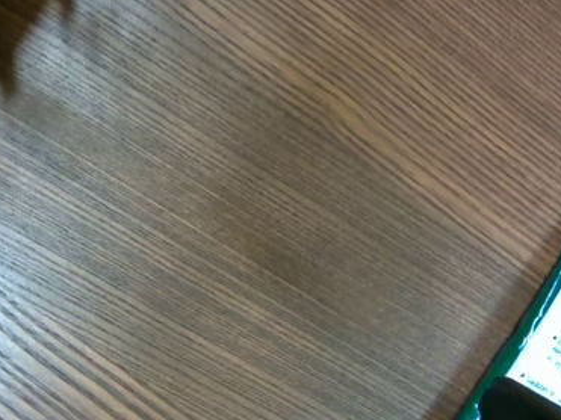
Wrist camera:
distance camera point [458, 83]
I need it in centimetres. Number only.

19.4

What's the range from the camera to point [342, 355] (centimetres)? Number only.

19.3

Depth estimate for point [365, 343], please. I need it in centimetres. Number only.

19.4

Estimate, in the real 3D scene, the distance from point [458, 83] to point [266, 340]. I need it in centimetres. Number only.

12.1

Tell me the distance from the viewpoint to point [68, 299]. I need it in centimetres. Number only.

17.8

